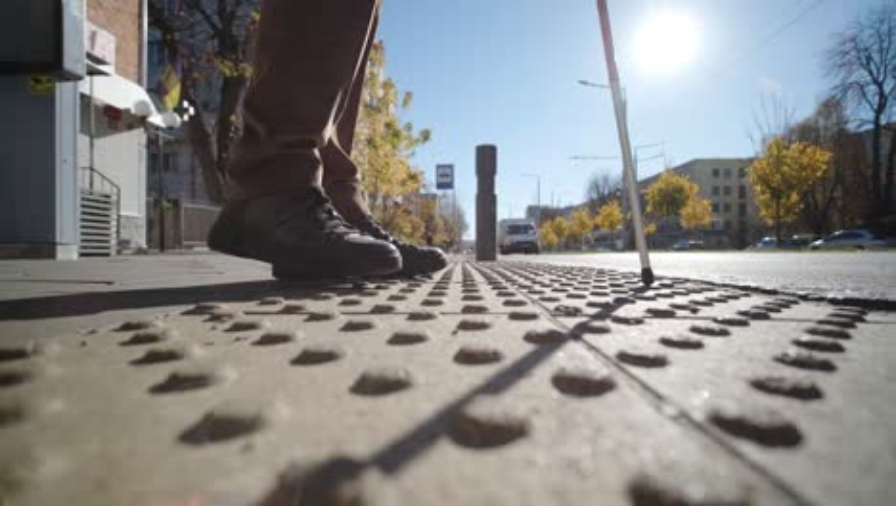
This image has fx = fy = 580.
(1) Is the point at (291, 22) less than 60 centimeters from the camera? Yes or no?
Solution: No
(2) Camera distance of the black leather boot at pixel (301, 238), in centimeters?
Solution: I'd estimate 82.1 centimeters.
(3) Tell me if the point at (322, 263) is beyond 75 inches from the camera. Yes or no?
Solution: No
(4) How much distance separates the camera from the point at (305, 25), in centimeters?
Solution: Close to 80.6 centimeters.
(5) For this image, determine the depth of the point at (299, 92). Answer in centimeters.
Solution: Somewhere near 82.7 centimeters.
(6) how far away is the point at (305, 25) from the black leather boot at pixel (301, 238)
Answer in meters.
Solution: Approximately 0.297 meters.
